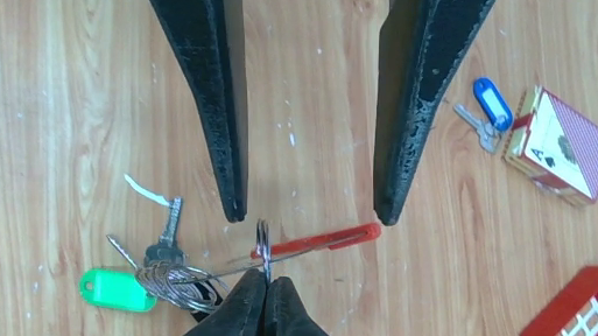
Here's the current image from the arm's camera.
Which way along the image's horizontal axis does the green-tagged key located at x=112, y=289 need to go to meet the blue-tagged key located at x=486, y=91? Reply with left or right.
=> right
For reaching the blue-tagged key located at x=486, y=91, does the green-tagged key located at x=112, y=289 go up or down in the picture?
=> up
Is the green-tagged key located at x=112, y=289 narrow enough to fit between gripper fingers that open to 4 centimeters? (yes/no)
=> Yes
